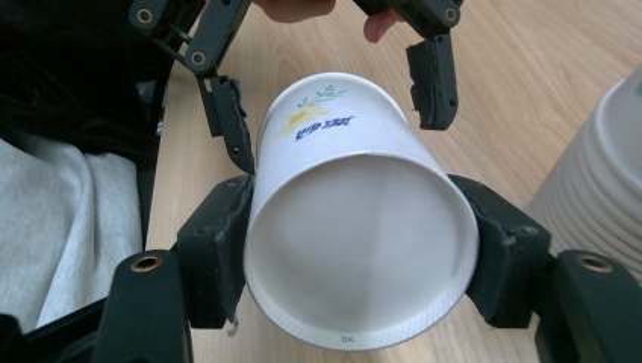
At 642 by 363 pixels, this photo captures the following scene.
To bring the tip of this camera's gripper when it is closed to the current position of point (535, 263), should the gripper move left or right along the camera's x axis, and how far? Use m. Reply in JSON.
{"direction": "right", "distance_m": 0.036}

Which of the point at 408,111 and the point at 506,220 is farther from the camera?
the point at 408,111

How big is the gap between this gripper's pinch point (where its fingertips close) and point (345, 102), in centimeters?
3.7

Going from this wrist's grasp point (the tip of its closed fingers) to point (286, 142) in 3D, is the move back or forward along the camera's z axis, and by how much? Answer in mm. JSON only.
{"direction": "back", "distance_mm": 32}

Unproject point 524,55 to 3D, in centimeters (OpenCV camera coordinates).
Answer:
(17.7, -10.9, 28.3)

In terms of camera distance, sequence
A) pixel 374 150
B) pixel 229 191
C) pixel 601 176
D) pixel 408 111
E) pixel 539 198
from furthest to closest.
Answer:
pixel 408 111 > pixel 539 198 > pixel 601 176 > pixel 229 191 > pixel 374 150

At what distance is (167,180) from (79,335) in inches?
8.95

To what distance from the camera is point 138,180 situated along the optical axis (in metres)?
0.36

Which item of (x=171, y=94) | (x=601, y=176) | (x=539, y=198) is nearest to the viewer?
(x=601, y=176)

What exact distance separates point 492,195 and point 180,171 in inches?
9.88

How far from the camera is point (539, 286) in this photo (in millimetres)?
67

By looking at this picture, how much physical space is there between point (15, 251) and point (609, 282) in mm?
300

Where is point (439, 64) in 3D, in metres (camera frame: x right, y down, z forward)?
(0.051, -0.050, 0.141)

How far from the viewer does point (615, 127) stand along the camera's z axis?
10.3 centimetres

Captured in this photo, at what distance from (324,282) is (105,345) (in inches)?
1.66

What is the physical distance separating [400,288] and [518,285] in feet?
0.08

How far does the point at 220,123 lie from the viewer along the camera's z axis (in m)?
0.13

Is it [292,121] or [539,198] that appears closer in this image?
[292,121]

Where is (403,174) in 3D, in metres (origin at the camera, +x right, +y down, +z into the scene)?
(0.017, -0.001, 0.067)

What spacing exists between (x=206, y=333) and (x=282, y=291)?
5.93 inches

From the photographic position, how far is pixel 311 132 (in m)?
0.08

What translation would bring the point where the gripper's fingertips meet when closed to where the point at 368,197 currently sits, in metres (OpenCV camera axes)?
(0.001, -0.003, -0.044)

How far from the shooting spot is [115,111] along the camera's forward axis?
40.7 cm

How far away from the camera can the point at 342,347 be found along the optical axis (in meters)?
0.08

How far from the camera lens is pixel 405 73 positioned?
29.5 cm

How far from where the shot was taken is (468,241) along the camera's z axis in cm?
7.2
